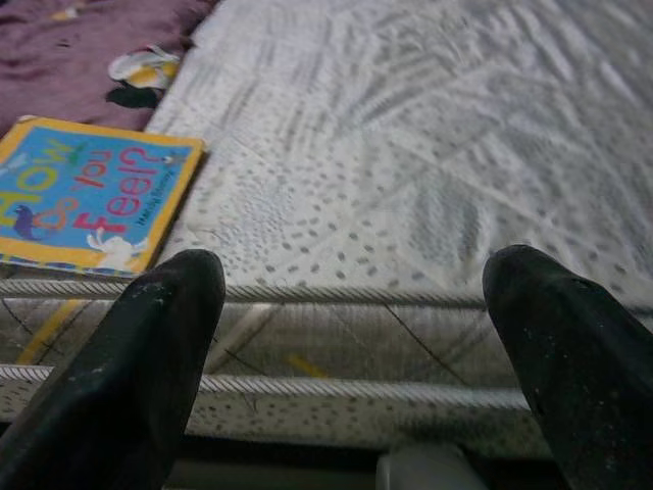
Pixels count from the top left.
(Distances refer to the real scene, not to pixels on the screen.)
Pixel column 330, row 78 and pixel column 336, row 167 are 18.0 centimeters apart.
Of pixel column 336, row 167 and pixel column 330, row 78, nearest the camera position is pixel column 336, row 167.
Pixel column 306, row 110 is at a depth of 45.1 centimeters.
The 3D distance between pixel column 306, row 110 and pixel column 96, row 278 comes to 26.8 centimeters.
Pixel column 88, row 100 sits 46.9 centimeters from the camera.
